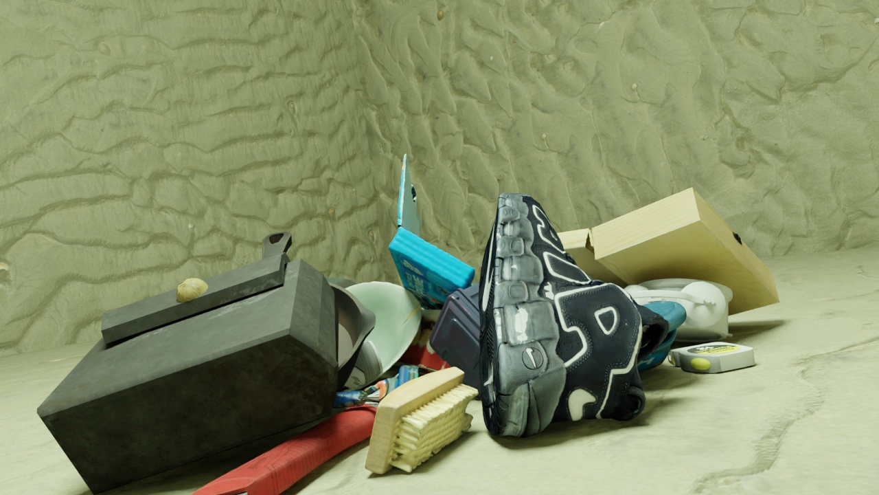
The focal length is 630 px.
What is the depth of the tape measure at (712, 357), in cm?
61.9
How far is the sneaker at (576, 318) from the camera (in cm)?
52.8
